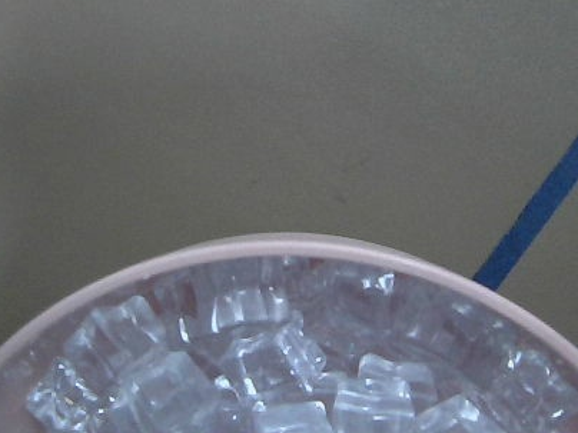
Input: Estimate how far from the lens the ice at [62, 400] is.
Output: 204 mm
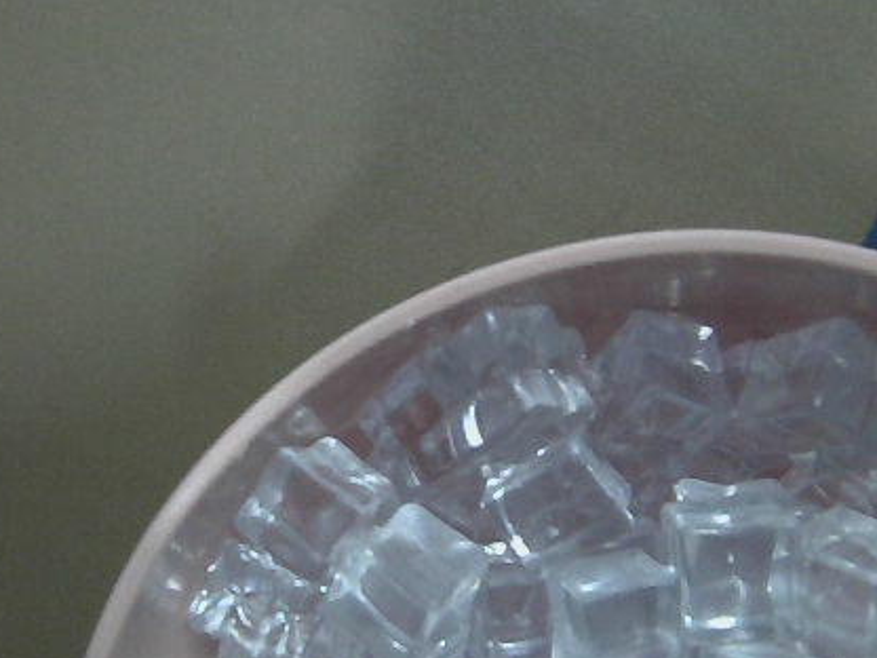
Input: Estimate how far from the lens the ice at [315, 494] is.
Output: 191 mm
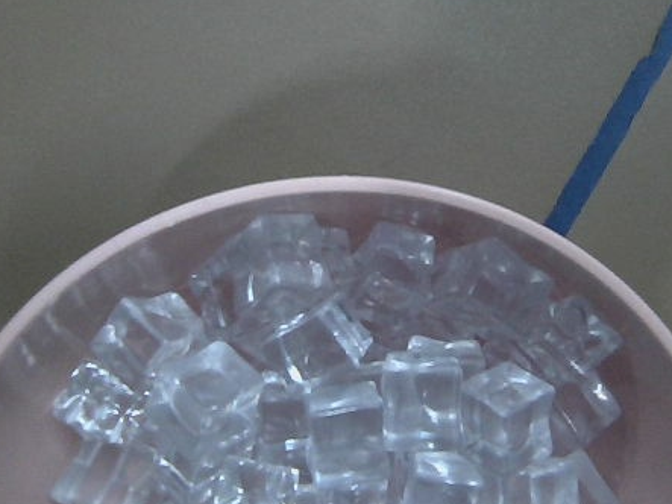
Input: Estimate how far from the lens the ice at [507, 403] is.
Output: 199 mm
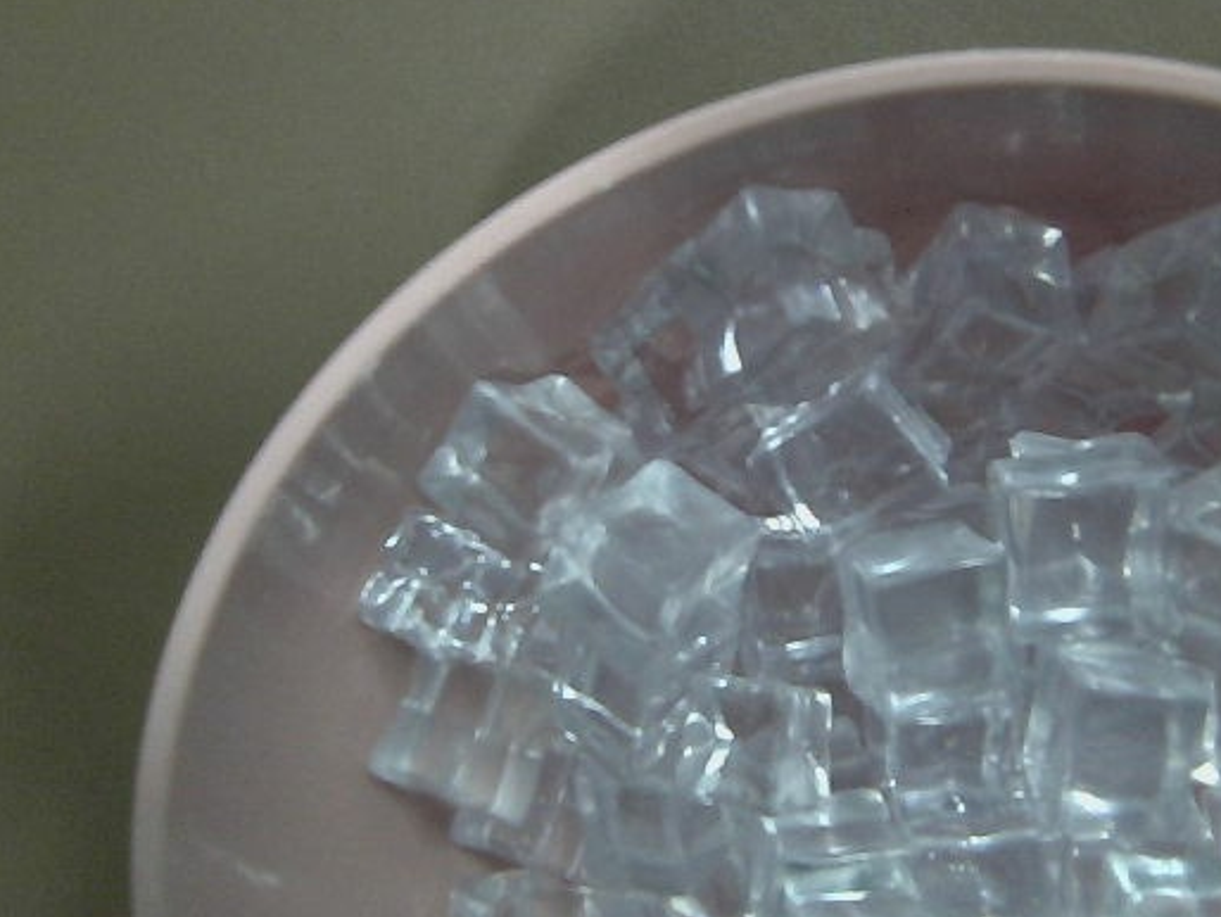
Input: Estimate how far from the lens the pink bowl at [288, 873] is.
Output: 156 mm
